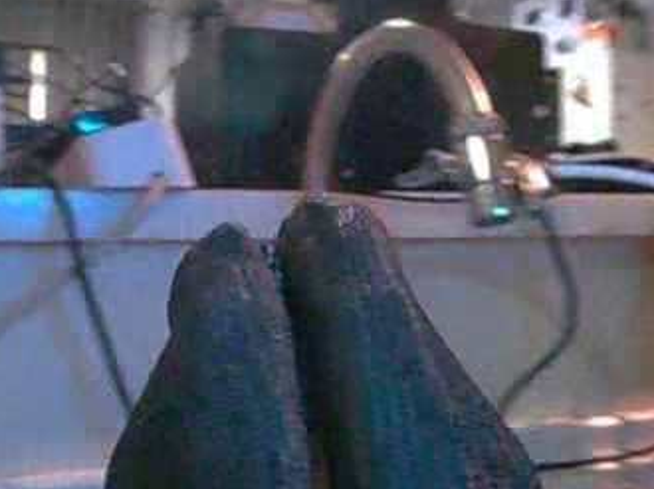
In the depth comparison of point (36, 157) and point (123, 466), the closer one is point (123, 466).
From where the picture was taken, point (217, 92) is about 69.0 cm away.
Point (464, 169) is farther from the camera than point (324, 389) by 30.3 cm.
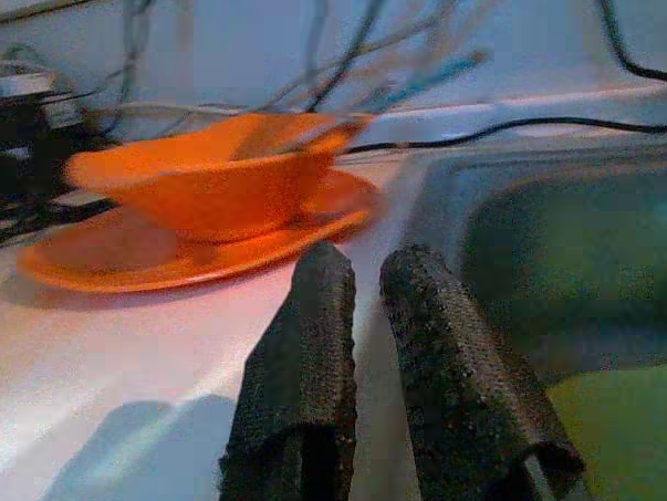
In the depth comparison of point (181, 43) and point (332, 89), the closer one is point (332, 89).
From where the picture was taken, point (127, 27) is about 48.4 cm away.
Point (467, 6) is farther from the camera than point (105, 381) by 20.6 cm.
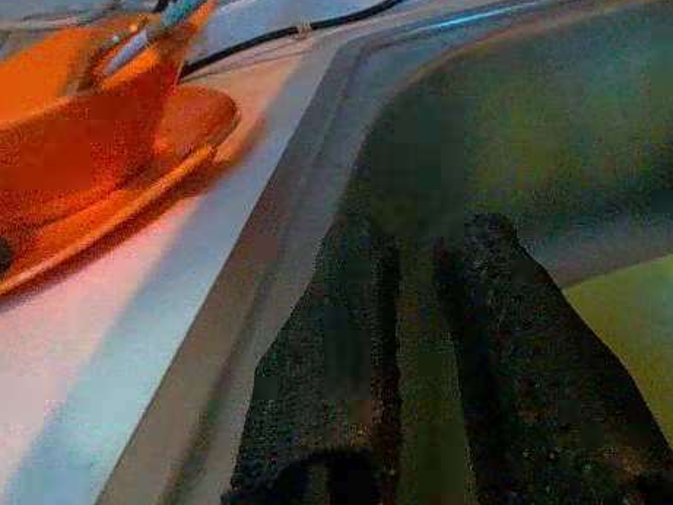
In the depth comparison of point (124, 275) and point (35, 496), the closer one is point (35, 496).
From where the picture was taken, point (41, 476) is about 15.3 cm away.
